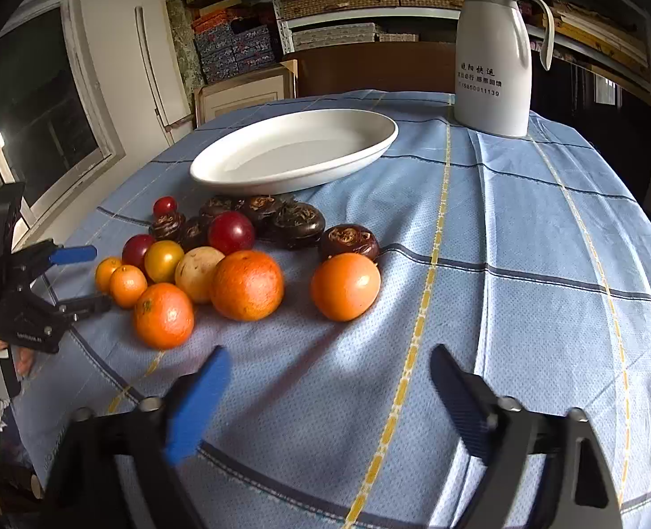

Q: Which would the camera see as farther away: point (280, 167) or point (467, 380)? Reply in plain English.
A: Point (280, 167).
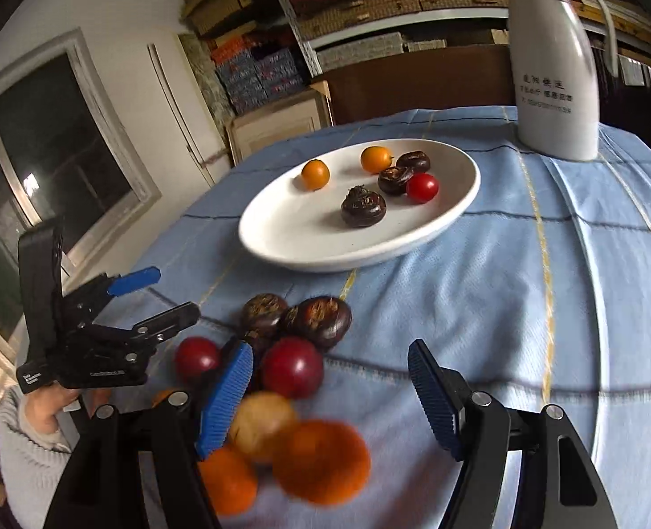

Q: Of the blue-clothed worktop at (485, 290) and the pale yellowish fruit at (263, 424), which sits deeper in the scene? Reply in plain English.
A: The blue-clothed worktop is more distant.
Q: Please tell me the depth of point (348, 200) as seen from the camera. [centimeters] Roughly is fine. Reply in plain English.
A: 26 cm or so.
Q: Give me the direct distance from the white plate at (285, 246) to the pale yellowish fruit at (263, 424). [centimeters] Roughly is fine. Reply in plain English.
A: Around 18 cm, point to point.
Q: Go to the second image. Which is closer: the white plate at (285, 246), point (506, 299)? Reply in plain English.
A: Point (506, 299), by the look of it.
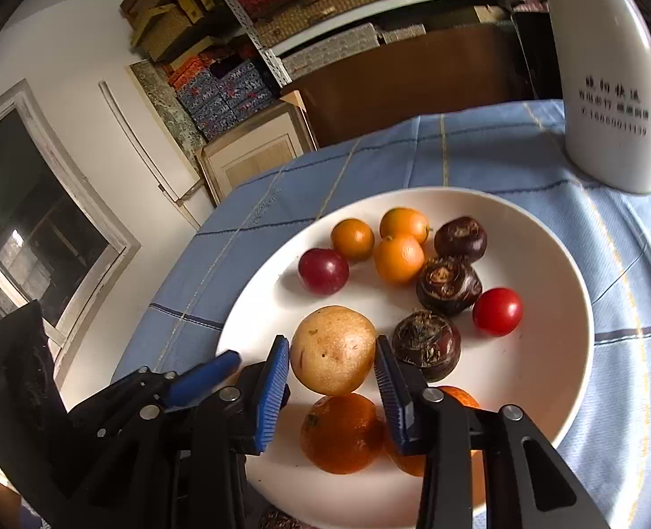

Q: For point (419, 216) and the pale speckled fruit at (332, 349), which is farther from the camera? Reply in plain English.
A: That's point (419, 216).
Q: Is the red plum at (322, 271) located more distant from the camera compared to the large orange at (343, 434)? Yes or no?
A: yes
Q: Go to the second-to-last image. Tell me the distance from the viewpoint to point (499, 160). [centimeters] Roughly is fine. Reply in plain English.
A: 28 cm or so.
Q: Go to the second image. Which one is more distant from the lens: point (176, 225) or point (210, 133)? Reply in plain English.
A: Point (210, 133) is further.
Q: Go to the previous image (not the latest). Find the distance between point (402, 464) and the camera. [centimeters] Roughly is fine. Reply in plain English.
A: About 11 cm from the camera.
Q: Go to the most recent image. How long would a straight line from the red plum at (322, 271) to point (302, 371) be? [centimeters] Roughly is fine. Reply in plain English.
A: About 10 cm.
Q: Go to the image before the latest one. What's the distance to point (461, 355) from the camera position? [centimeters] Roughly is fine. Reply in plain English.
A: Close to 14 cm.
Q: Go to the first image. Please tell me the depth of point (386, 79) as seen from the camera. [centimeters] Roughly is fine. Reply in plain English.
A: 98 cm, roughly.
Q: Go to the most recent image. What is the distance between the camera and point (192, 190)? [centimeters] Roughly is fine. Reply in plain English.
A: I'd estimate 128 cm.
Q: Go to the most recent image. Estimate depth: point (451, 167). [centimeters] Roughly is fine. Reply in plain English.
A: Point (451, 167) sits about 29 cm away.
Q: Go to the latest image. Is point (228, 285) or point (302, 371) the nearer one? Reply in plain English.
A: Point (302, 371) is the nearer one.
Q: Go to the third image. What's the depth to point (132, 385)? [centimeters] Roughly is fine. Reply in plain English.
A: Maybe 13 cm.
